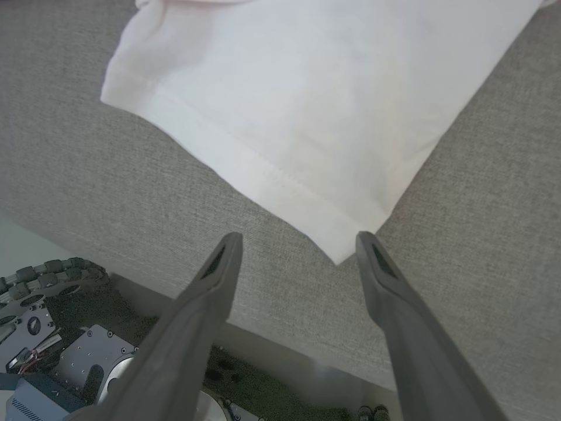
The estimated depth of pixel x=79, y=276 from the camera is 16.6 in.
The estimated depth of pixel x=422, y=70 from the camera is 3.8 in.
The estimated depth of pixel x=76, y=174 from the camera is 6.4 in.
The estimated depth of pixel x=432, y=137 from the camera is 4.0 in.
